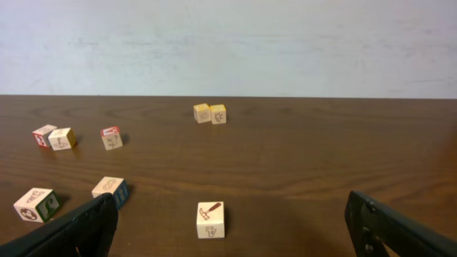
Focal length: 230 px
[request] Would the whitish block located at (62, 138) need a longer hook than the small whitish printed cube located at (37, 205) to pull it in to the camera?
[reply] yes
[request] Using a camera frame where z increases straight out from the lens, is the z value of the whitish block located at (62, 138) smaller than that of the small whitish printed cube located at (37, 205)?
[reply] no
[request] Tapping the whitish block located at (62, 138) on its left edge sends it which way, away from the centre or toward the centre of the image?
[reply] toward the centre
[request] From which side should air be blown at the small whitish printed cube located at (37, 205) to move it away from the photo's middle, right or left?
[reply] right
